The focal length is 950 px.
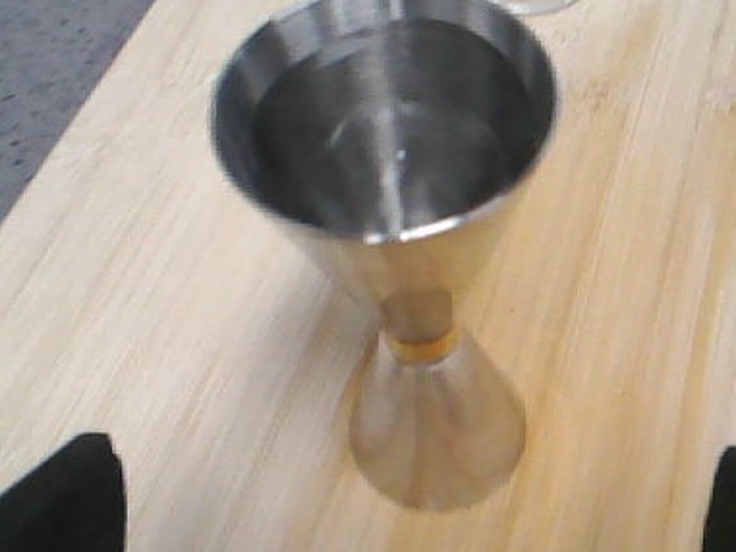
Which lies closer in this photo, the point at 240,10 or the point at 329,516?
the point at 329,516

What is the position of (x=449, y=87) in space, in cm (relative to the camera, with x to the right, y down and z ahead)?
(1.2, -2.9, 14.3)

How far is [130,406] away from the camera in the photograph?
0.238 m

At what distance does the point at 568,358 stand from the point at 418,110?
4.06 inches

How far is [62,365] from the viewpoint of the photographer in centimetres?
24.7

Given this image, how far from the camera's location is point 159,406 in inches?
9.34

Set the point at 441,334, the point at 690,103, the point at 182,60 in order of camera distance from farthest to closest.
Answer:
the point at 182,60, the point at 690,103, the point at 441,334

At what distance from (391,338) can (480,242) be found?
45 mm

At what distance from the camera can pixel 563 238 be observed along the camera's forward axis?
0.247m

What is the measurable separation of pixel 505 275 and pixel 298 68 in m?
0.114

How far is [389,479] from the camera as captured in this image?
0.704ft

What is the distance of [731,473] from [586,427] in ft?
0.373

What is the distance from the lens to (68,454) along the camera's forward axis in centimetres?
10.7

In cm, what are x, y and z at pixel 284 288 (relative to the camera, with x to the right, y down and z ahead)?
(-2.2, 0.3, 25.0)

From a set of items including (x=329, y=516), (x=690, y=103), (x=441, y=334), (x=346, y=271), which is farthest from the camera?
(x=690, y=103)

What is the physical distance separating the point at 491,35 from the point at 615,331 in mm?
115

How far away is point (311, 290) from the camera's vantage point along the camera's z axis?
24.9 cm

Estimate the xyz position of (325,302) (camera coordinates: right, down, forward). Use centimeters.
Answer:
(-1.1, 0.7, 24.7)

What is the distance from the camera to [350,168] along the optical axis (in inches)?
5.87

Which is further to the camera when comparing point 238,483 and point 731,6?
point 731,6

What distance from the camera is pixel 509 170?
0.454 ft
